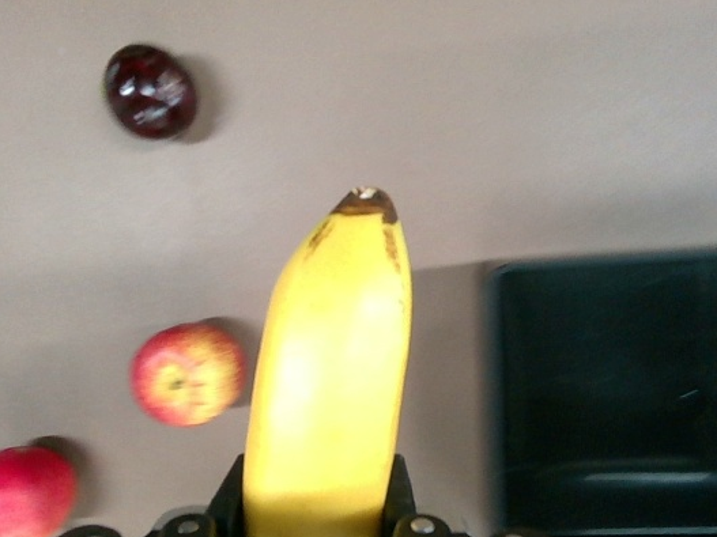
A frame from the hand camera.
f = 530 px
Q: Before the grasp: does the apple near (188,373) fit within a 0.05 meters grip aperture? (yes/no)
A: No.
